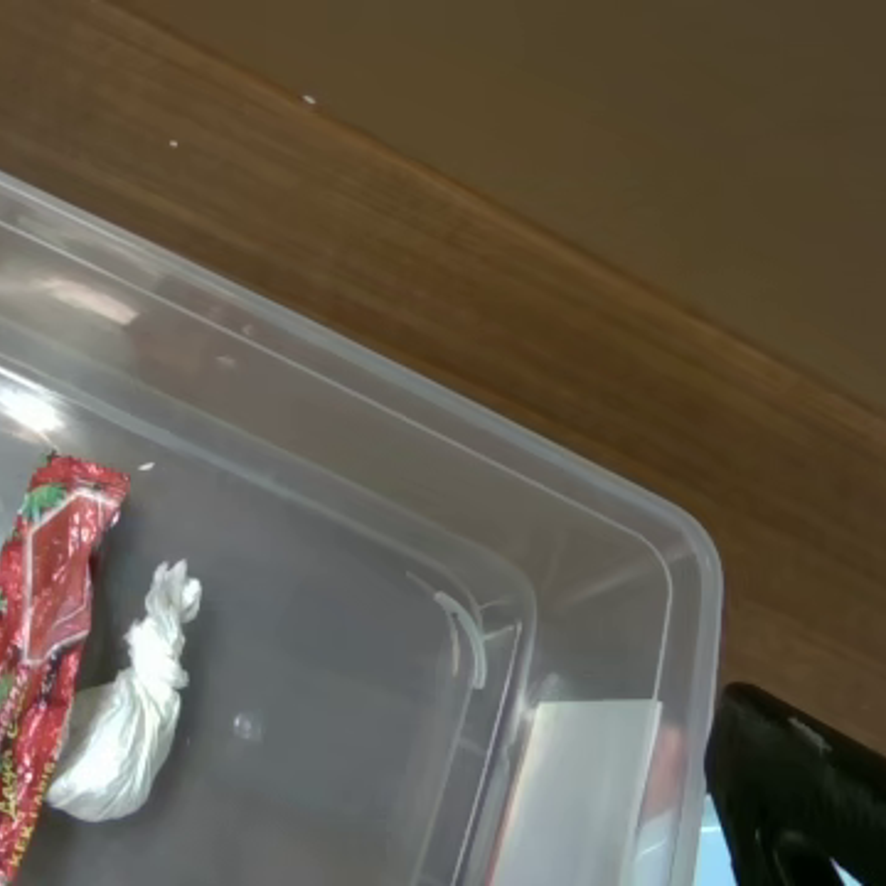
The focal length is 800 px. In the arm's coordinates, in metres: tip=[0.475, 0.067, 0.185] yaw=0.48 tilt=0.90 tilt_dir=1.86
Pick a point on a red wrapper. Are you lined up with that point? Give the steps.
Red wrapper: pixel (20, 643)
Where the gripper would land if it went straight down: (190, 776)
Gap right in the image ≈ -0.057 m
Gap up in the image ≈ 0.036 m
Image right, in the arm's axes = (cos(yaw), sin(yaw)) = (cos(0.48), sin(0.48)) = (0.887, 0.462)
Image up, in the arm's axes = (-sin(yaw), cos(yaw)) = (-0.462, 0.887)
Move = gap right * image right + gap up * image up = -0.057 * (0.887, 0.462) + 0.036 * (-0.462, 0.887) = (-0.067, 0.006) m
Goal = tip + move = (0.475, 0.067) + (-0.067, 0.006) = (0.408, 0.073) m
Distance to move = sqrt((-0.067)^2 + 0.006^2) = 0.067 m
Lined up (within 0.02 m)? 0.067 >= 0.02, so no
